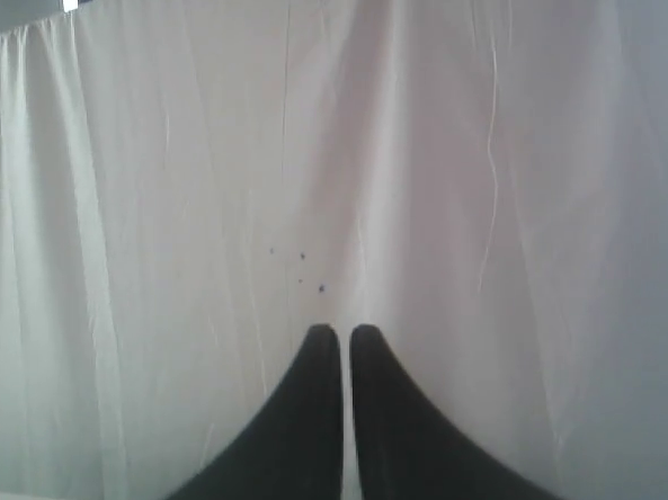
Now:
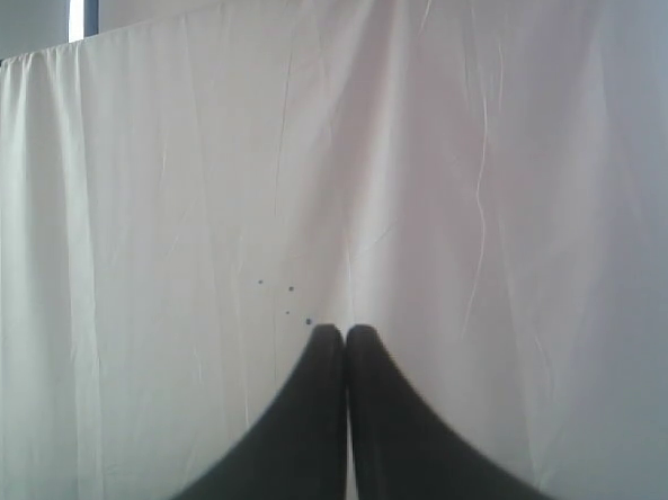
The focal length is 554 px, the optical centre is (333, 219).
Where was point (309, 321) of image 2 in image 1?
[322, 288]
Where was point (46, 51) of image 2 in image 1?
[41, 22]
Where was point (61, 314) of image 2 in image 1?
[75, 291]
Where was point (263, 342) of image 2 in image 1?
[276, 311]
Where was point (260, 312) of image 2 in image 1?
[272, 281]
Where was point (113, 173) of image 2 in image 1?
[116, 146]
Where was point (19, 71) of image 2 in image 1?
[16, 45]
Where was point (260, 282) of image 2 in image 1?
[271, 250]
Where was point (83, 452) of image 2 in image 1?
[106, 424]
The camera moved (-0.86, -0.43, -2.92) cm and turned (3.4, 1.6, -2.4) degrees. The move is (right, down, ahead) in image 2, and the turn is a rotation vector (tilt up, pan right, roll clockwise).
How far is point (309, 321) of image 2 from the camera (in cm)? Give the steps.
In image 1: (322, 288)
Lens distortion: small
Corrected for the turn = (322, 288) rotated by (-3.4, -1.6, 2.4) degrees = (303, 321)
Disparity in x = 303 - 309 = -6 px, too small to triangulate
Estimated depth: about 93.2 cm
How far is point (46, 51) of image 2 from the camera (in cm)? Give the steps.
In image 1: (41, 22)
Lens distortion: small
Corrected for the turn = (41, 22) rotated by (-3.4, -1.6, 2.4) degrees = (35, 43)
Disparity in x = 35 - 46 = -11 px
Pixels from centre = 35 - 333 = -298 px
Depth = (focal length * move right - pixels from centre * move ahead) / disparity = (554 * (-0.86) - (-298) * (-2.92)) / (-11) = (-476.44 - 870.16) / (-11) = -1346.6 / (-11) = 122.4 cm
